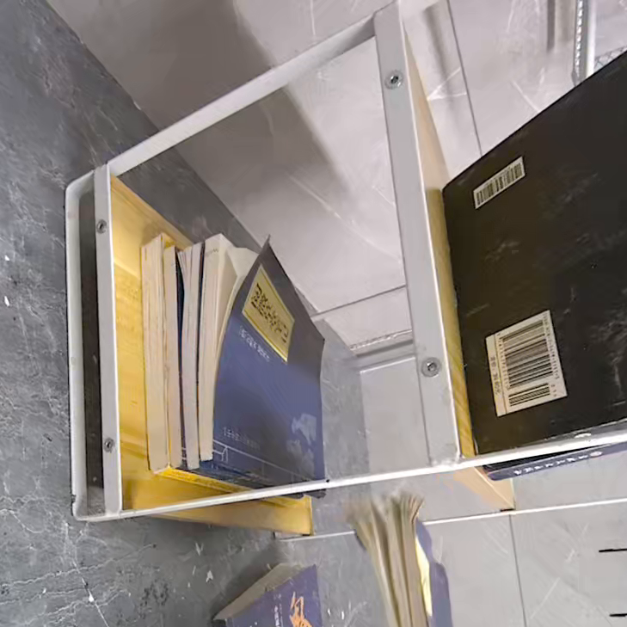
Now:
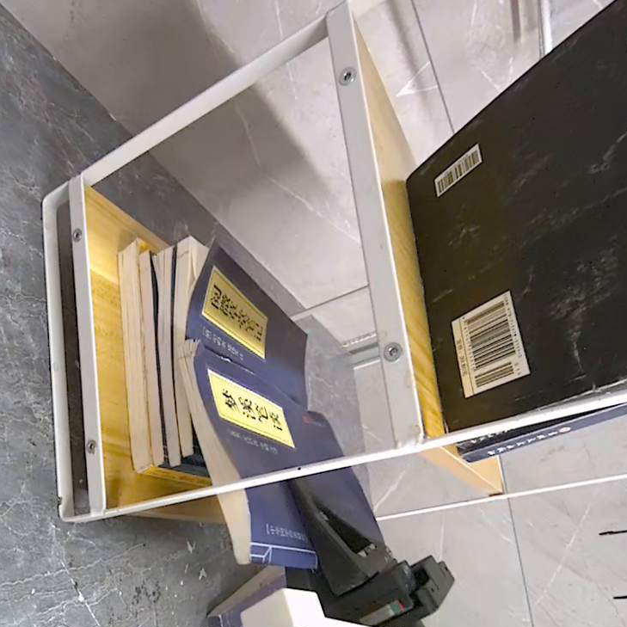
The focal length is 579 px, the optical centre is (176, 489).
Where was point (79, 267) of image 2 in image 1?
[102, 259]
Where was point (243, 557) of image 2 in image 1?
moved
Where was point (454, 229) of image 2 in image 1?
[493, 242]
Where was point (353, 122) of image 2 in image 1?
[399, 126]
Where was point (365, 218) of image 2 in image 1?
[407, 226]
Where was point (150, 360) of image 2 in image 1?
[173, 359]
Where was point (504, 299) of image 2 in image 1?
[543, 318]
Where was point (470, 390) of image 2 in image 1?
[503, 408]
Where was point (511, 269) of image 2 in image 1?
[551, 288]
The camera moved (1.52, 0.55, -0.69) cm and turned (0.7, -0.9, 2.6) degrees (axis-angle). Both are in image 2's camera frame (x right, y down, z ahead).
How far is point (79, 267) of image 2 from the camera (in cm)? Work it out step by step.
Same point in image 1: (102, 259)
Lens distortion: small, but non-square pixels can throw off triangulation
Depth by eye: about 35.8 cm
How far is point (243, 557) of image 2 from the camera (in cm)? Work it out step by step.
Same point in image 1: it moved, so can't triangulate
Depth by eye: about 29.9 cm
